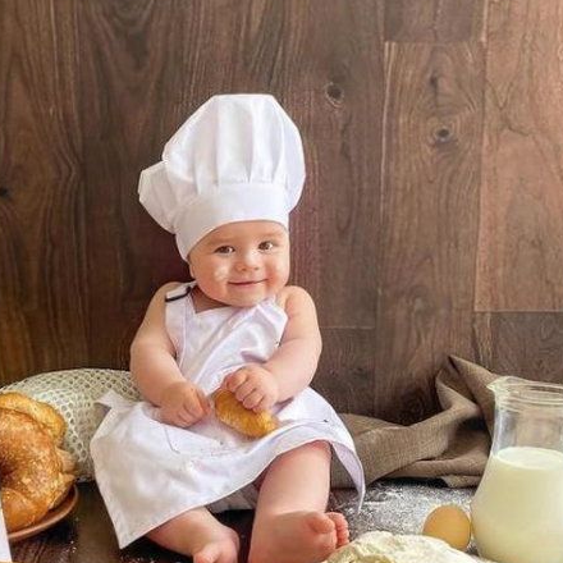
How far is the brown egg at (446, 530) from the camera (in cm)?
117.8
